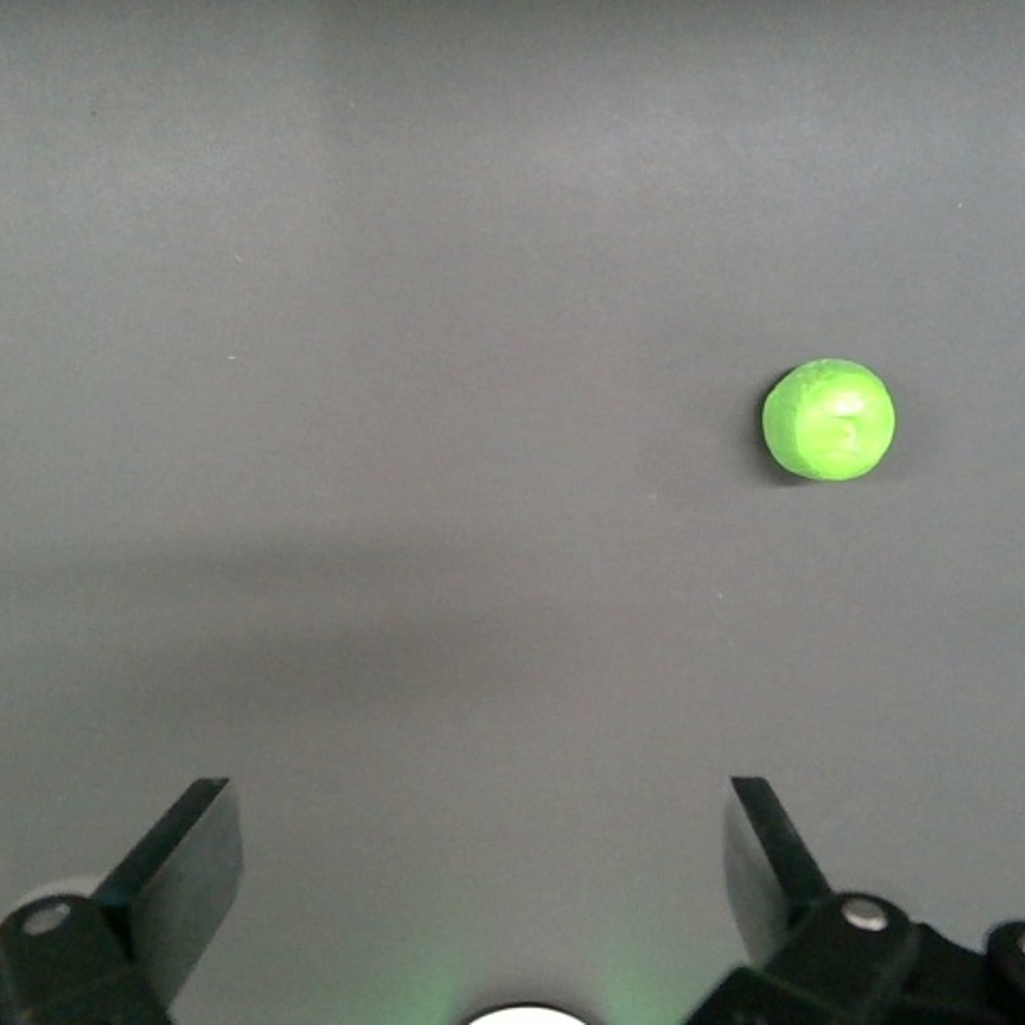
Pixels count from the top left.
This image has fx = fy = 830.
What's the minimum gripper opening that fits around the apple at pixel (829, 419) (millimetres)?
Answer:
77mm
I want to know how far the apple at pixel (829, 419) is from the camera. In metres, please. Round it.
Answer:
0.47m
